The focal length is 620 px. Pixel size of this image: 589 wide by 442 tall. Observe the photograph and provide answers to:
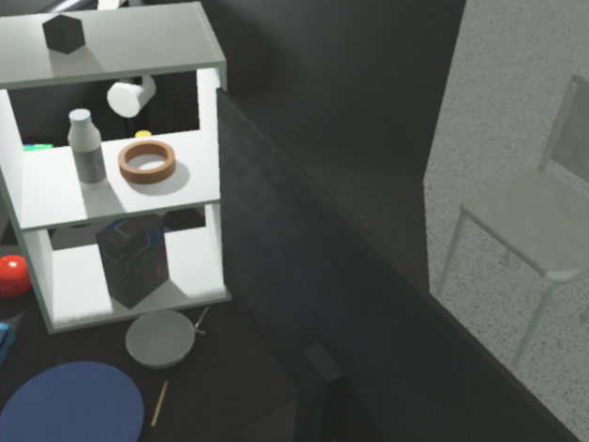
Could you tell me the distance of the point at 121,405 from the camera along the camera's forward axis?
1.006 m

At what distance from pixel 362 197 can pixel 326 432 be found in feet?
2.344

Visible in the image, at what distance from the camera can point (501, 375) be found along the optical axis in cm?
50.2

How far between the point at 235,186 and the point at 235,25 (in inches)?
24.95

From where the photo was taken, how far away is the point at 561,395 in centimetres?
213.4

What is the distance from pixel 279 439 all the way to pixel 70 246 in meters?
0.609

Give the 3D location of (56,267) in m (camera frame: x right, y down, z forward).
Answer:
(-0.471, 0.092, 1.223)

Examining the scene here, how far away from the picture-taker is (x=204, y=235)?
1.313 m

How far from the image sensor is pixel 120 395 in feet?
3.341

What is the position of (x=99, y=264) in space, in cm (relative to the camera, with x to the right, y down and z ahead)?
(-38.9, 8.7, 123.5)

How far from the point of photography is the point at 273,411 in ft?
3.325

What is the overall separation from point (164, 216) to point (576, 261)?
1.311 meters

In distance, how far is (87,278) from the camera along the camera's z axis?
3.954ft

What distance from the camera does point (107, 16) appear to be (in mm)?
951

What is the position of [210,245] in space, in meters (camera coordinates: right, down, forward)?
(-0.175, 0.052, 1.291)

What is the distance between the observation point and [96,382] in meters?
1.036
